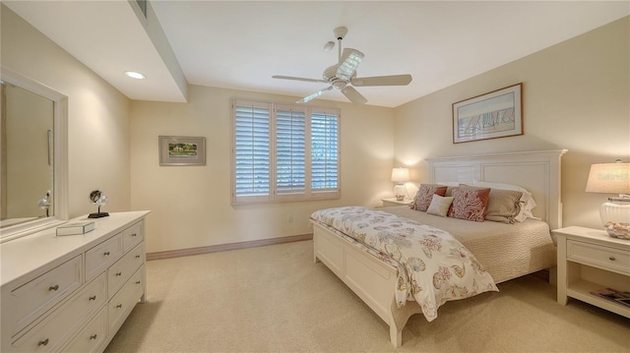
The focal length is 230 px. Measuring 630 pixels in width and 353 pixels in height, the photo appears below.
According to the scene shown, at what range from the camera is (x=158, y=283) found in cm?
255

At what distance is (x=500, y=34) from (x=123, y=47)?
3.48 metres

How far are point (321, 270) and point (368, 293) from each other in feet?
3.33

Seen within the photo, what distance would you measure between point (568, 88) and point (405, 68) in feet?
5.48

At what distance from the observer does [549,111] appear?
2.53m

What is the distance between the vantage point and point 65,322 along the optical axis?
46.7 inches

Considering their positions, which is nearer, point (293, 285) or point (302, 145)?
point (293, 285)

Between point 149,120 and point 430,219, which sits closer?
point 430,219

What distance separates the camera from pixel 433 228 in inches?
79.7

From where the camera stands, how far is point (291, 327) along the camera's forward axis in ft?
6.02

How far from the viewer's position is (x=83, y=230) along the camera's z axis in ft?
4.91

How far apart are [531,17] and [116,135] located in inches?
178

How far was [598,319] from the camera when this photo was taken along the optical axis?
1.88 metres

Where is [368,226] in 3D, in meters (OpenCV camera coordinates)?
(0.50, 0.47, 2.12)

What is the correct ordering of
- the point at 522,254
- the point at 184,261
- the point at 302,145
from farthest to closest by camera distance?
the point at 302,145 → the point at 184,261 → the point at 522,254

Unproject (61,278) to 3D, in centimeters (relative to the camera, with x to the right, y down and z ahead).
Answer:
(-130, 52, 116)

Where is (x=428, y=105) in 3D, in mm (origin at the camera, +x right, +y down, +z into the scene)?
(2000, -1247, 3998)

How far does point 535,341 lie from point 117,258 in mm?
3131

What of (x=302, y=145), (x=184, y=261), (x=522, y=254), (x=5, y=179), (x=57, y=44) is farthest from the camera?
(x=302, y=145)

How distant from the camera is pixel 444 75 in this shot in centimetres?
323

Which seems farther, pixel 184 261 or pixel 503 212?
pixel 184 261

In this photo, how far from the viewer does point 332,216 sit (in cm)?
265

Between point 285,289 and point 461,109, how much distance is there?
350 centimetres
